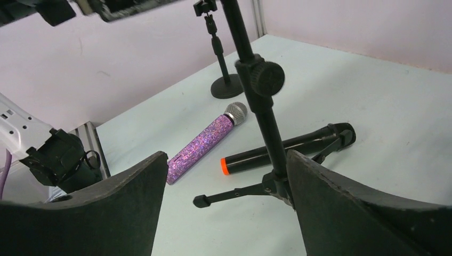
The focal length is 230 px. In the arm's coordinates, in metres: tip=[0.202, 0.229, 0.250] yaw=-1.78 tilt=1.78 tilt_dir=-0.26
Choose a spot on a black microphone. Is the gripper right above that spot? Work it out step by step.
Black microphone: at (309, 143)
Going straight down, the gripper lands: below the picture
Gap right in the picture ≈ 0.096 m
Gap up in the picture ≈ 0.191 m
Picture right, in the arm's axes = (cos(yaw), sin(yaw)) = (cos(-1.78), sin(-1.78)) = (-0.208, -0.978)
Picture up, in the arm's axes = (-sin(yaw), cos(yaw)) = (0.978, -0.208)
Move = gap right × picture right + gap up × picture up = 0.096 × (-0.208, -0.978) + 0.191 × (0.978, -0.208) = (0.167, -0.134) m
Goal = tip + move = (0.202, 0.229) + (0.167, -0.134) = (0.369, 0.095) m
Distance to move = √(0.167² + (-0.134)²) = 0.214 m
Lined up (within 0.02 m)? 0.214 ≥ 0.02, so no
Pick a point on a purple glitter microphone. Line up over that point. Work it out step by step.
Purple glitter microphone: at (233, 117)
Going straight down, the gripper lands: below the picture
Gap right in the picture ≈ -0.038 m
Gap up in the picture ≈ 0.307 m
Picture right, in the arm's axes = (cos(yaw), sin(yaw)) = (cos(-1.78), sin(-1.78)) = (-0.208, -0.978)
Picture up, in the arm's axes = (-sin(yaw), cos(yaw)) = (0.978, -0.208)
Move = gap right × picture right + gap up × picture up = -0.038 × (-0.208, -0.978) + 0.307 × (0.978, -0.208) = (0.308, -0.027) m
Goal = tip + move = (0.202, 0.229) + (0.308, -0.027) = (0.510, 0.202) m
Distance to move = √(0.308² + (-0.027)²) = 0.309 m
Lined up before the move (within 0.02 m)? 0.309 ≥ 0.02, so no
